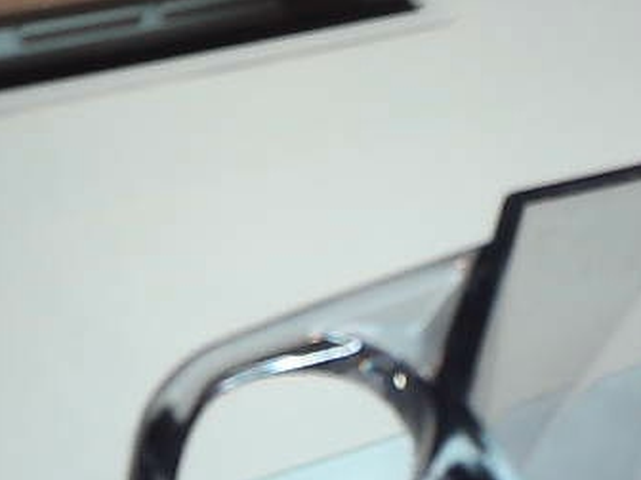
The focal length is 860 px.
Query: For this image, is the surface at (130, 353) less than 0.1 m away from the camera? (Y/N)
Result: N
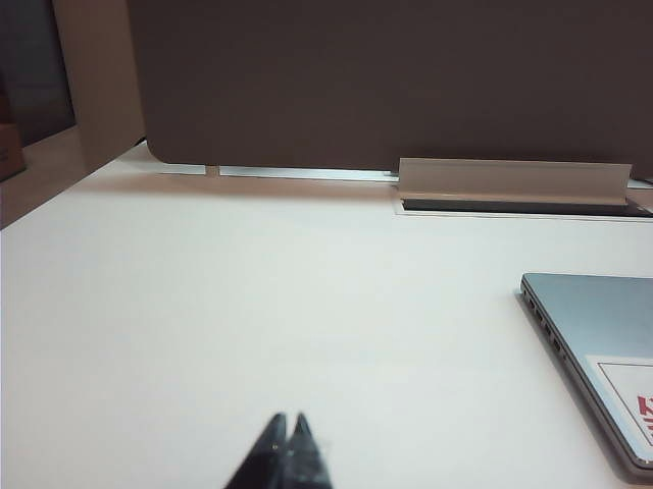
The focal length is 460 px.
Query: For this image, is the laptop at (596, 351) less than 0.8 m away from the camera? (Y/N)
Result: Y
